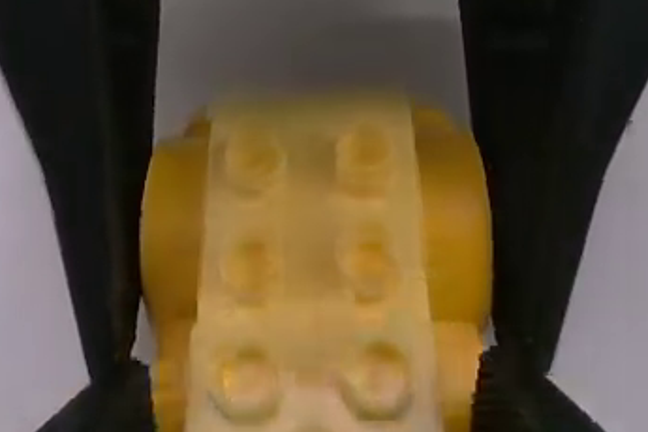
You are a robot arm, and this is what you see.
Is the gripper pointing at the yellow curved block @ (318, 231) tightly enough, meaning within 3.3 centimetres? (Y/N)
Y
